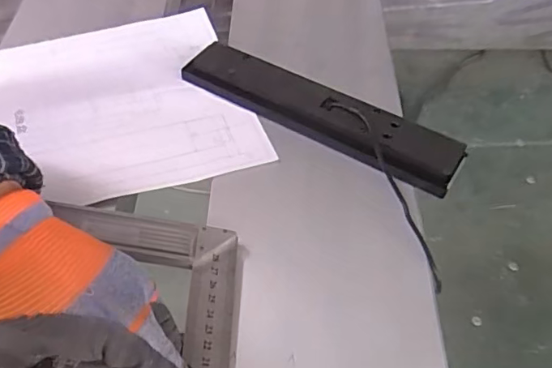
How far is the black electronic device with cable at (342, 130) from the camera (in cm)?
40.5
